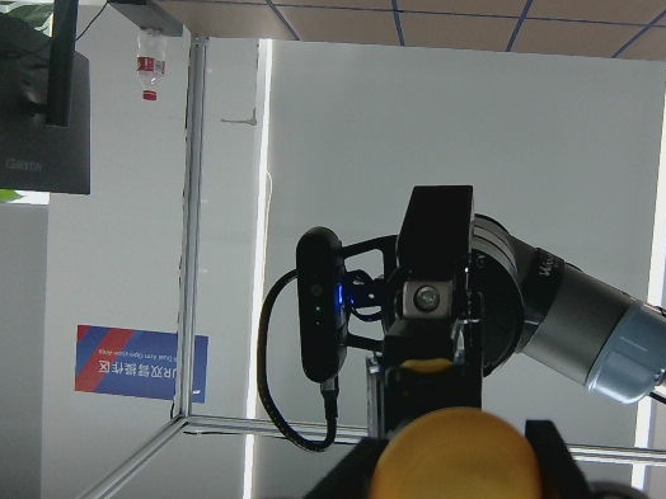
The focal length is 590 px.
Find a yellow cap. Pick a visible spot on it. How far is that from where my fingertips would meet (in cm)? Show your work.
Where the fingertips would meet: pixel (452, 460), depth ≈ 16.0 cm
Yellow cap: pixel (454, 481), depth ≈ 12.4 cm
Ahead = object depth − fingertip depth = 12.4 − 16.0 = -3.6 cm
Right of the fingertips ≈ -0.2 cm
Down from the fingertips ≈ -0.9 cm
Distance = √(ahead² + right² + down²) = √((-3.6)² + (-0.2)² + (-0.9)²) = 3.7 cm
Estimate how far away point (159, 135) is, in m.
2.355
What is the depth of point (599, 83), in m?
2.235
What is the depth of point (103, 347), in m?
2.434
